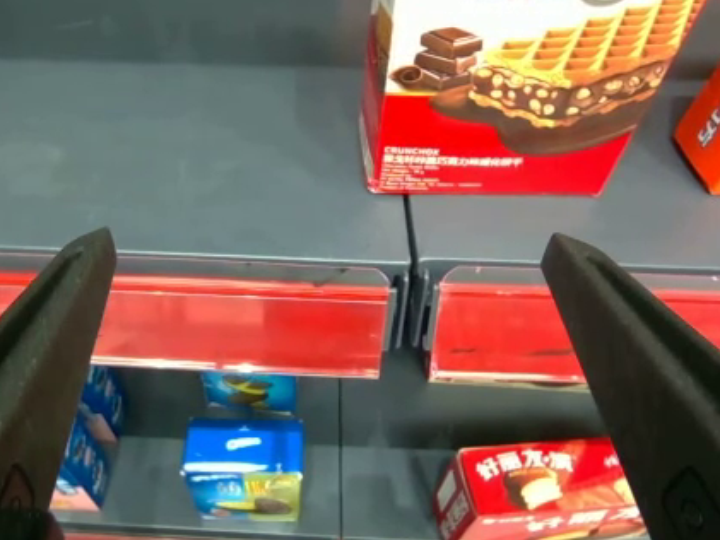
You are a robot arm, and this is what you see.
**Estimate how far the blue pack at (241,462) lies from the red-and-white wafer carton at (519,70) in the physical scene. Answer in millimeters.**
about 348 millimeters

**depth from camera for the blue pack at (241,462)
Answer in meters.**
about 0.425 meters

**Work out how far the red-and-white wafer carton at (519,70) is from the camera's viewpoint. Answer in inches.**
about 7.5 inches

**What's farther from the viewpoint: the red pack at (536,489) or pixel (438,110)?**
the red pack at (536,489)

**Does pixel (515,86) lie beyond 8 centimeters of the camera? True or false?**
true

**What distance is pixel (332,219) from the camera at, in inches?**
about 8.6 inches

